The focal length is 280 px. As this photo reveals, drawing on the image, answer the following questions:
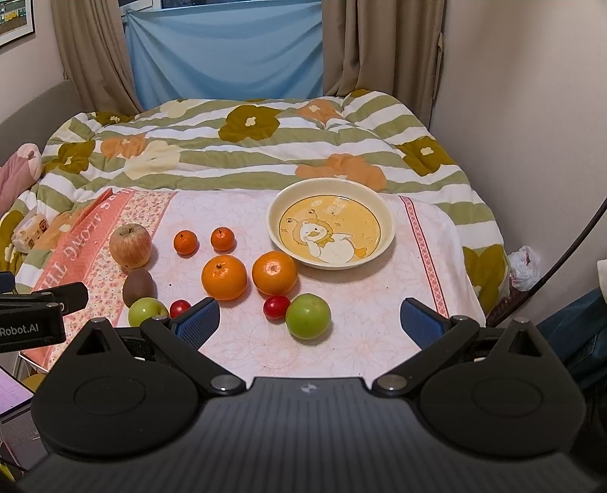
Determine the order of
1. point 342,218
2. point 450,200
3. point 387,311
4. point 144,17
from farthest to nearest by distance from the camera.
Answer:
point 144,17 > point 450,200 > point 342,218 > point 387,311

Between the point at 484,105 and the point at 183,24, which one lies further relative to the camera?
the point at 183,24

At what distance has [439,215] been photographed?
46.4 centimetres

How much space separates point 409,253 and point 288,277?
0.198 meters

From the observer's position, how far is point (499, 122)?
0.843 metres

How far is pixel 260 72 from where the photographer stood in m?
1.385

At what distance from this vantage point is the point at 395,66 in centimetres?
122.1

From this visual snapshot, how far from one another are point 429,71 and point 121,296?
1.561 meters

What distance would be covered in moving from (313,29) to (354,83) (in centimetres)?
42.1

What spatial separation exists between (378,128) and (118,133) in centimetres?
117.6

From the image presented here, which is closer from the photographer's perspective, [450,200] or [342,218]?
[342,218]

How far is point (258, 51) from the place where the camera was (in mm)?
1297

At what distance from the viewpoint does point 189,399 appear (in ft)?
0.156

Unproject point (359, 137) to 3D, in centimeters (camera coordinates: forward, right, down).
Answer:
(95.2, 18.4, -34.4)

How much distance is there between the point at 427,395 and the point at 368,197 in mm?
443

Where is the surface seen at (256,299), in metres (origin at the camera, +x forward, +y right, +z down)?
(0.362, -0.067, 0.084)

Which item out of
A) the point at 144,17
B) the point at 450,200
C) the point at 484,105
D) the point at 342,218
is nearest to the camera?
the point at 342,218

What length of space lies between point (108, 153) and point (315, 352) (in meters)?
1.144

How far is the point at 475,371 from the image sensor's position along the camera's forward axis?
0.054 meters

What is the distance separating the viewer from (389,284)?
0.380m

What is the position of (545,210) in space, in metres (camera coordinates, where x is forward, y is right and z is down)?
(0.667, 0.765, -0.079)

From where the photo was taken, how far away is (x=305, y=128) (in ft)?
3.168

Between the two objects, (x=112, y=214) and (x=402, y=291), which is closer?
(x=402, y=291)
